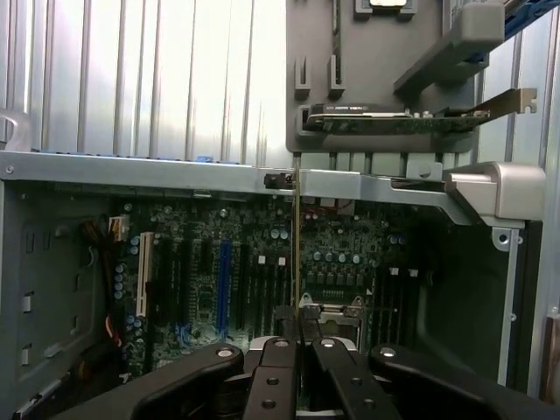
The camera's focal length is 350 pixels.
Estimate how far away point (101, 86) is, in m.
0.38
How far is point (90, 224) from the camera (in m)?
0.30
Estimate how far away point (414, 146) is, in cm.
37.8
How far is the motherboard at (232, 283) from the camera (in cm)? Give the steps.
Real size: about 31.1 cm
Opposite edges: (114, 289), (416, 274)
Size in the image = sqrt((416 - 114)^2 + (289 - 274)^2) = 302 px
Depth = focal length * real size / size in the image = 350 * 31.1 / 302 = 36.0 cm
